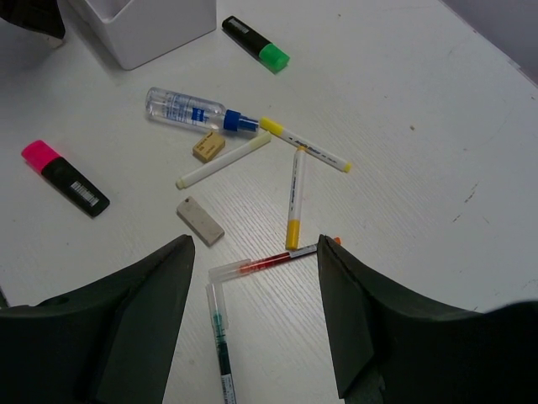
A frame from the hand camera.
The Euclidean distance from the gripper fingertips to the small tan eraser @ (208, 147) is 24.5 centimeters.
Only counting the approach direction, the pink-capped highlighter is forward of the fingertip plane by 15.2 centimeters.
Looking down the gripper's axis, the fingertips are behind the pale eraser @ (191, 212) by 13.1 centimeters.
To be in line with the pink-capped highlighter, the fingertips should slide 20.5 centimeters left.
